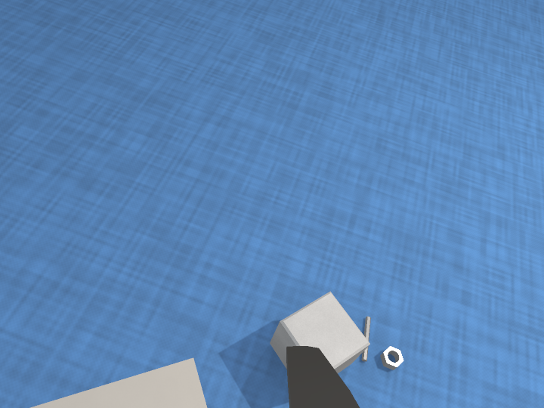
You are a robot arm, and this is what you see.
Input: Can you tell me which is farther away, the spot at (x=4, y=170) or the cube at (x=321, y=332)?
Output: The spot at (x=4, y=170)
Input: Can you tell how far the nut at (x=395, y=354) is from the camera in cm?
Output: 32.7 centimeters
Input: How far is the spot at (x=80, y=352) from me, looking through this camera in cm?
Output: 29.6 centimeters
Input: Could you check which is nearer to the camera, the spot at (x=380, y=208) or the spot at (x=379, y=344)?
Output: The spot at (x=379, y=344)
Input: how far is the cube at (x=321, y=332) from the nut at (x=395, y=354) in real life
Report lengths in cm.
Output: 7.3 centimeters
Input: What is the distance between the camera and the spot at (x=35, y=140) in cm?
Output: 38.8 centimeters
Input: Between the spot at (x=380, y=208) and the spot at (x=80, y=352), how far is it in cm?
Output: 25.9 centimeters
